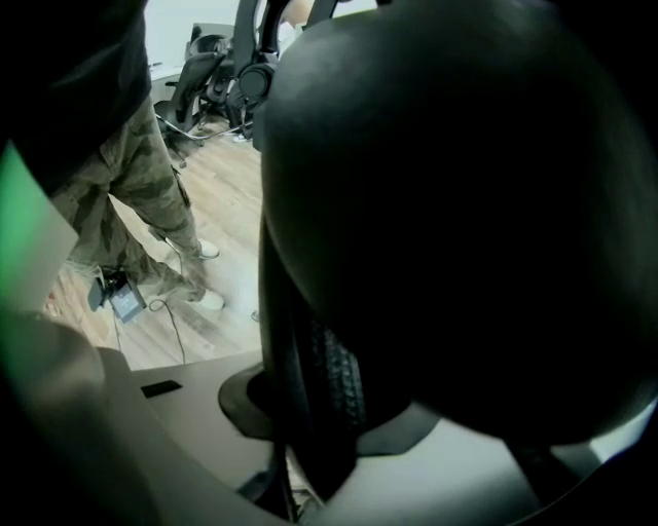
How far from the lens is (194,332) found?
0.668 metres

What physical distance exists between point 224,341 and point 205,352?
0.439 ft

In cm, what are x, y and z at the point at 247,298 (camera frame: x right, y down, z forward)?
(-53.4, 22.8, 89.2)

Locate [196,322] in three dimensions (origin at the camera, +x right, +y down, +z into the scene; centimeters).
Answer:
(-78.0, 34.6, 69.5)

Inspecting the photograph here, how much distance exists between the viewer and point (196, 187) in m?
0.958

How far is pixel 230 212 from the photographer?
1.035 metres

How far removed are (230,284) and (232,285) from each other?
1.5 centimetres

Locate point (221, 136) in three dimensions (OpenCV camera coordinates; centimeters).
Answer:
(-128.1, -146.1, 127.1)

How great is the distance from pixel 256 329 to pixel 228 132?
2.162m

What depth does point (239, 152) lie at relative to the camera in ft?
4.241

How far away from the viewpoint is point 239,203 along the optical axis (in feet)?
3.587

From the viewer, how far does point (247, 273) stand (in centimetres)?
94.7

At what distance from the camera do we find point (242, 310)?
2.786ft

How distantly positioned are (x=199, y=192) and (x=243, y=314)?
40.38 inches

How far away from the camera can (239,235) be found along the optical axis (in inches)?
39.73

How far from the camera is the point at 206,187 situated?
998 mm

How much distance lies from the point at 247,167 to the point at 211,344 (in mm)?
1506
